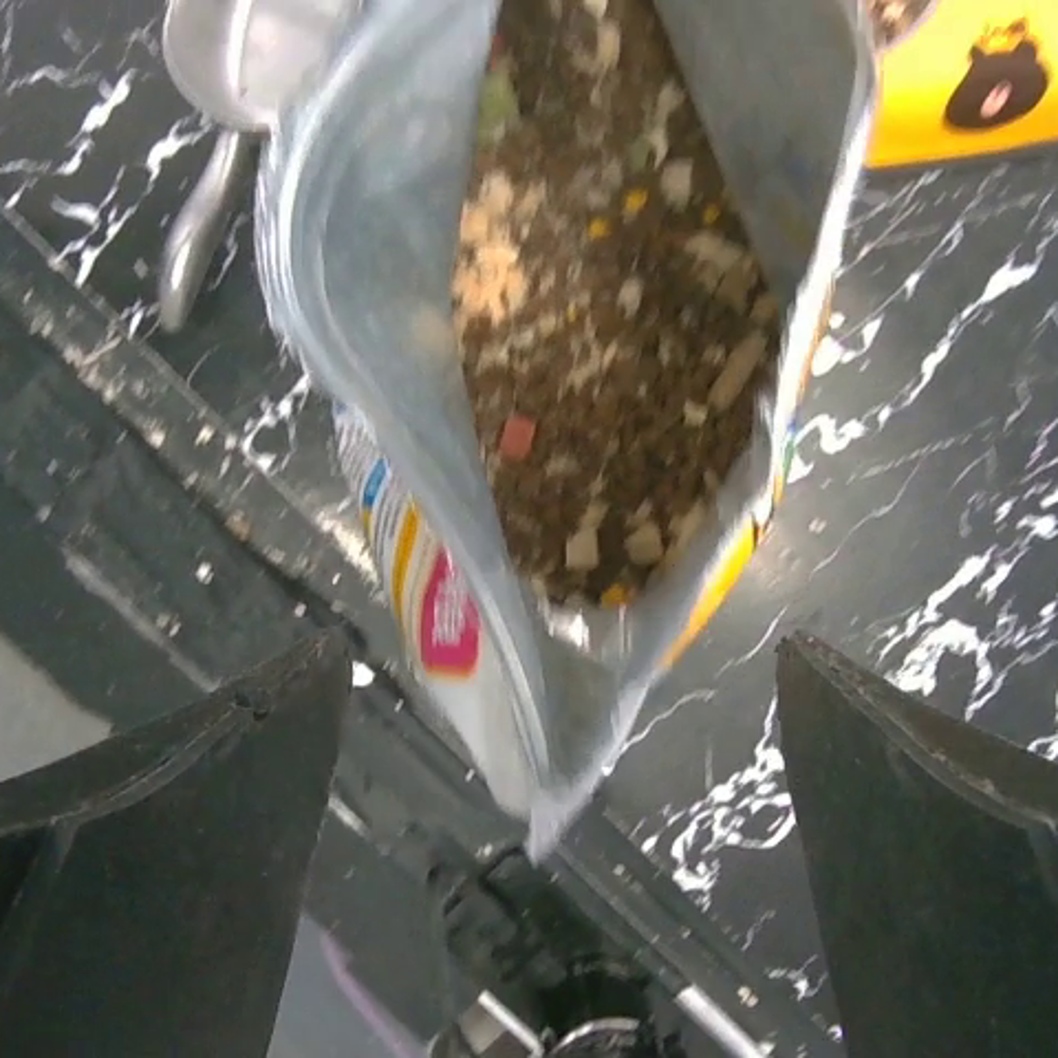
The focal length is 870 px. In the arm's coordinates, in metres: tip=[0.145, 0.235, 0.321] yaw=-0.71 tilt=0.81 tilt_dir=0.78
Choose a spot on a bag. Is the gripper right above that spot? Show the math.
Bag: pixel (538, 684)
Spot straight below the gripper: (546, 621)
Offset right in the picture ≈ -0.002 m
Offset up in the picture ≈ -0.012 m
Picture right, in the arm's axes = (cos(yaw), sin(yaw)) = (cos(-0.71), sin(-0.71)) = (0.758, -0.652)
Picture up, in the arm's axes = (-sin(yaw), cos(yaw)) = (0.652, 0.758)
Move = offset right × picture right + offset up × picture up = -0.002 × (0.758, -0.652) + (-0.012) × (0.652, 0.758) = (-0.009, -0.008) m
Target = tip + move = (0.145, 0.235) + (-0.009, -0.008) = (0.136, 0.227) m
Distance to move = √((-0.009)² + (-0.008)²) = 0.012 m
Lined up (within 0.02 m)? 0.012 < 0.02, so yes
